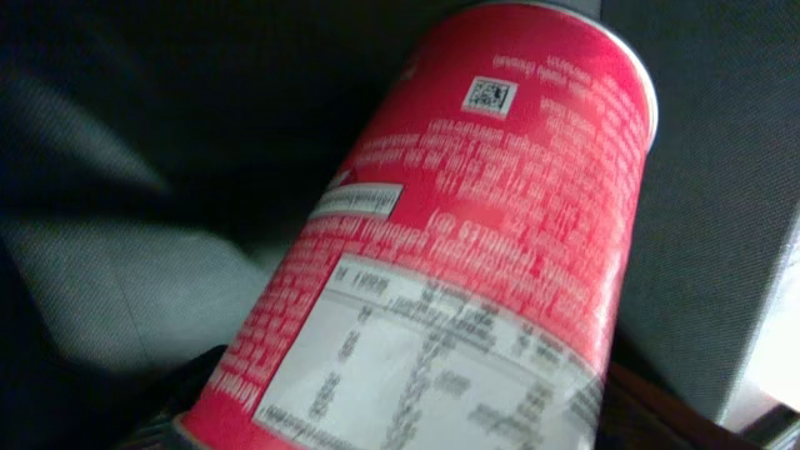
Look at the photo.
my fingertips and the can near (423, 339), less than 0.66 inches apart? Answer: no
